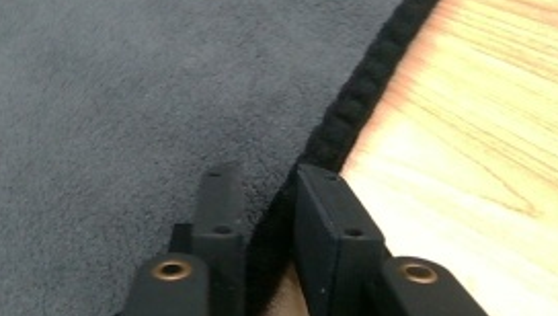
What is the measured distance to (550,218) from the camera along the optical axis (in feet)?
0.410

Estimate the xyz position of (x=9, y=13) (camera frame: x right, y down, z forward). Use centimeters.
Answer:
(-9.6, -5.2, 15.2)

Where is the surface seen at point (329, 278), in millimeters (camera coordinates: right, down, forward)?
(8, 20, 76)

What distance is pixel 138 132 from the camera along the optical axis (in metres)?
0.116

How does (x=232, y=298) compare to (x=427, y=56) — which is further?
(x=427, y=56)

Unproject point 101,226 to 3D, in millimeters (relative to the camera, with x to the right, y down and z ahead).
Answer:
(-40, 15, 95)

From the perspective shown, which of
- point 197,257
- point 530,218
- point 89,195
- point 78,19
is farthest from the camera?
point 78,19

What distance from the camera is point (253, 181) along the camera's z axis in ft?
0.349

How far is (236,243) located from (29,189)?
5.9 cm

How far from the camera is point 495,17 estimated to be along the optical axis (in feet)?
0.549

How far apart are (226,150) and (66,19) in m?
0.084

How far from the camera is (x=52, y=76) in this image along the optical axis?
5.12 inches

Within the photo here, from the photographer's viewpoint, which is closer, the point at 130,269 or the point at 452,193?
the point at 130,269

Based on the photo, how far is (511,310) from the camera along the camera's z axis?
110 mm

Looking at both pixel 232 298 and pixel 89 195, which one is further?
pixel 89 195

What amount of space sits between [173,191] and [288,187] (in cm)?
2.7

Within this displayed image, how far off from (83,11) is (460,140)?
0.131 meters

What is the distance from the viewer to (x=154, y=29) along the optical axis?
0.480ft

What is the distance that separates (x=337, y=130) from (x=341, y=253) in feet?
0.160

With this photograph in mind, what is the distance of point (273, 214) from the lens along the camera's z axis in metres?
0.101

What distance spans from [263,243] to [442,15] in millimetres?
113

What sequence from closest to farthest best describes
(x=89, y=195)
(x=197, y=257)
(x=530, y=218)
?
(x=197, y=257) → (x=89, y=195) → (x=530, y=218)

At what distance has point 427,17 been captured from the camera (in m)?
0.154
